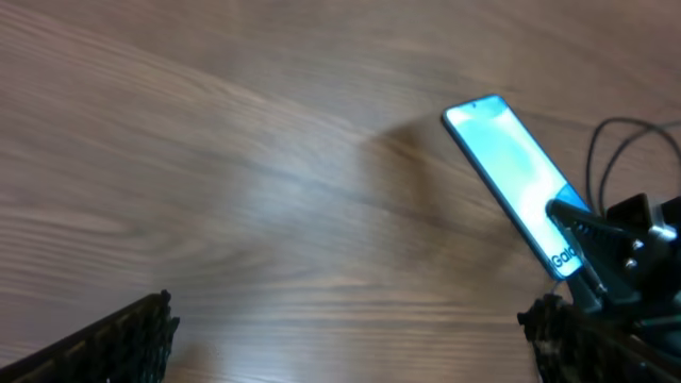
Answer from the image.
1. The point at (64,23) — depth?
roughly 31.9 cm
2. The point at (425,232) — depth?
roughly 41.1 cm
3. The point at (567,148) — depth?
roughly 47.1 cm
4. The point at (203,246) — depth?
roughly 34.6 cm
5. The point at (442,59) — depth?
roughly 42.3 cm
6. The point at (450,256) — depth?
roughly 42.0 cm
7. distance camera the point at (637,266)
roughly 24.4 cm
8. Could you work out the distance between the point at (567,148) and the point at (450,256)?
roughly 23.2 cm
